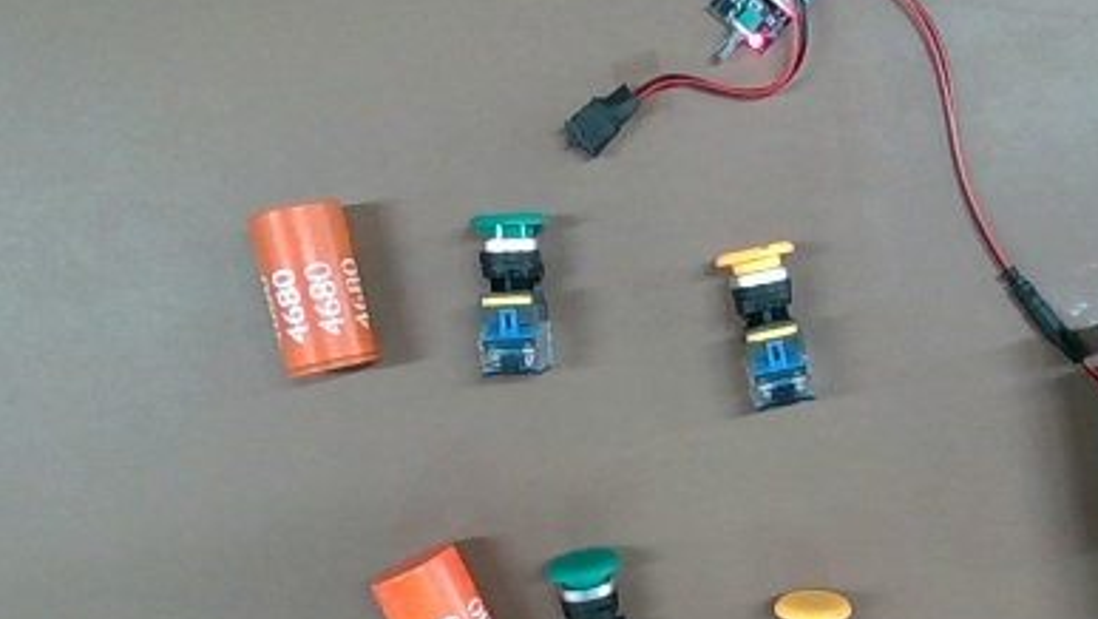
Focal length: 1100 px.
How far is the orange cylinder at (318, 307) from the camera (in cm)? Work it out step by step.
True span ≈ 7.9 cm
Edge pixels: (293, 206), (334, 369)
Span in pixels = sqrt((334 - 293)^2 + (369 - 206)^2) = 168 px
Distance = focal length * true span / span in pixels = 1100 * 7.9 / 168 = 51.7 cm
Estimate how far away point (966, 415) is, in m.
0.567
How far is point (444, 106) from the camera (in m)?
0.546
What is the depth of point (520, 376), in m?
0.567
